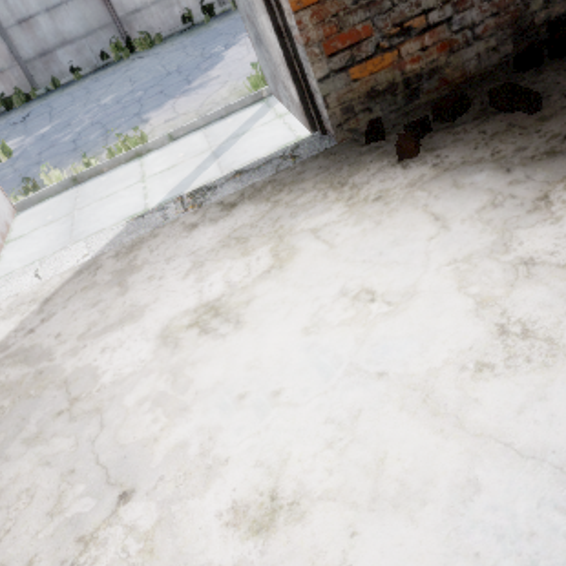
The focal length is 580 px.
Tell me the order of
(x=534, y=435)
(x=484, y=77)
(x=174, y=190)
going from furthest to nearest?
(x=174, y=190) → (x=484, y=77) → (x=534, y=435)

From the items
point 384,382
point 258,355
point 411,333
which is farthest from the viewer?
point 258,355

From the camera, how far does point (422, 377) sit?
1870 millimetres

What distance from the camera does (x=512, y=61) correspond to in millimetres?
3446

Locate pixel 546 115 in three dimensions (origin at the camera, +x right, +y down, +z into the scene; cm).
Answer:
(129, -83, 283)

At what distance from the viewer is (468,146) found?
9.40 ft

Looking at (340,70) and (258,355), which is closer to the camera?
(258,355)

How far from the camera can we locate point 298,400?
1981 mm

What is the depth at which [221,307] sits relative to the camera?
2557 millimetres

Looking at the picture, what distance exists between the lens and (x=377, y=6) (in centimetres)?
309

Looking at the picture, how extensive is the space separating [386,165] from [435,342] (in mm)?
1338

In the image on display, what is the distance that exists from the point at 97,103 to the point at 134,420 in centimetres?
1169

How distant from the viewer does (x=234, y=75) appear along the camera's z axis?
33.3 ft

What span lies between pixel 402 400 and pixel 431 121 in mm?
1946

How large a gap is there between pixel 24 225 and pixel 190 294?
6133mm

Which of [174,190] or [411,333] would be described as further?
[174,190]

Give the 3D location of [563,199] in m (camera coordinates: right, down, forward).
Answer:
(1.10, -0.33, 2.29)

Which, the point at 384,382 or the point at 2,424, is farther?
the point at 2,424

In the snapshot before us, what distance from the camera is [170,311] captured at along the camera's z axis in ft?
8.80

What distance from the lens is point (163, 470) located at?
1962 mm

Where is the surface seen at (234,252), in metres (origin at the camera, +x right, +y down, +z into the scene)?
(-0.24, -0.16, 2.88)

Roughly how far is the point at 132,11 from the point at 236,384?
53.2 ft

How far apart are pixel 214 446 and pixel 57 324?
1.40 m
